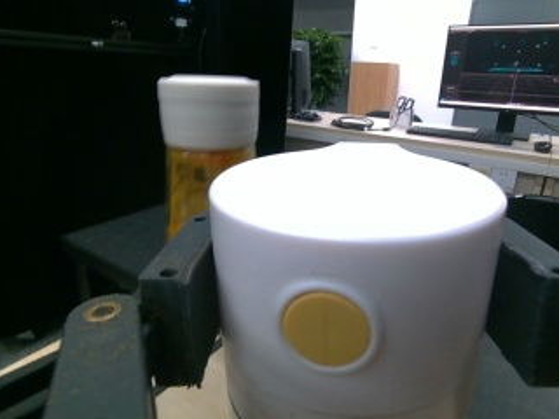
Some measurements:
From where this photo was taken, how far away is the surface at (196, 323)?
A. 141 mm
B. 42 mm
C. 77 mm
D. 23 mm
C. 77 mm
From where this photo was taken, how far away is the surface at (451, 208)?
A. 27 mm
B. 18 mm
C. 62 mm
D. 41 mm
C. 62 mm
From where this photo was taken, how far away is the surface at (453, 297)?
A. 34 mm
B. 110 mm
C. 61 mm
C. 61 mm
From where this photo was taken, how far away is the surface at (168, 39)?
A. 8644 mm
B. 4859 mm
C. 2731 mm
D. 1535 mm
D. 1535 mm
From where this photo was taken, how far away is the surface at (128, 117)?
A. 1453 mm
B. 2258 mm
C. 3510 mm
A. 1453 mm
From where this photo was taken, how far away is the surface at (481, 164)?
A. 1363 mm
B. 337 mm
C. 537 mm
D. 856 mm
A. 1363 mm
